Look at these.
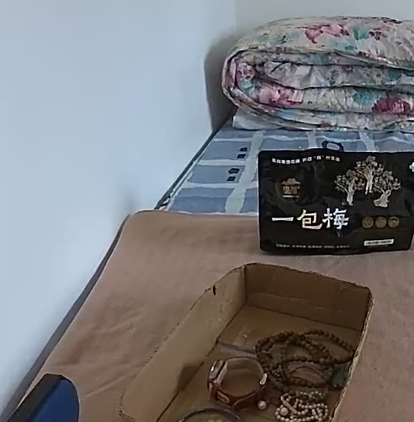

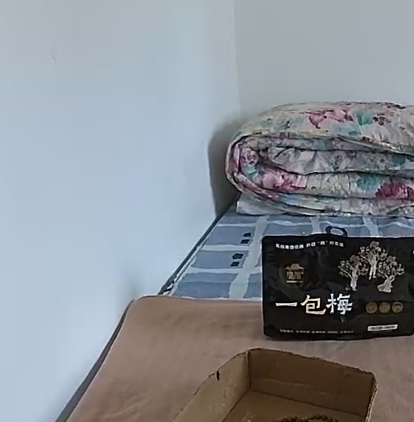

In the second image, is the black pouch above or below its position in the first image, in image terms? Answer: below
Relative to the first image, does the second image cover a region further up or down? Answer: up
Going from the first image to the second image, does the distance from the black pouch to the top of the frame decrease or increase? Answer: increase
